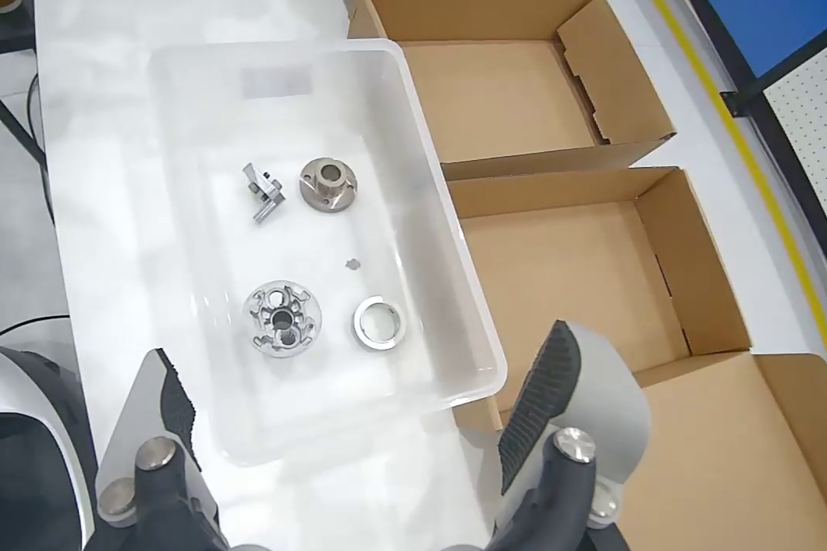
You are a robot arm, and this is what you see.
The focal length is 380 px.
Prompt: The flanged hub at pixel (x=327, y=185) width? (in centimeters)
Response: 5.5cm

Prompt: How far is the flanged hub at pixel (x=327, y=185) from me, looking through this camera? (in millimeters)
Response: 346mm

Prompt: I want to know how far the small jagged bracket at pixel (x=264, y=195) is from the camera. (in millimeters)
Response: 342mm

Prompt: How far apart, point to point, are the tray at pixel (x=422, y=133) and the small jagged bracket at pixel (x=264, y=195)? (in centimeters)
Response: 15.1cm

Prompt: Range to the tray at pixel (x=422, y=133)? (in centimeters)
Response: 29.5cm

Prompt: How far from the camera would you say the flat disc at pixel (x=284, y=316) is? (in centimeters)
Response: 28.3cm

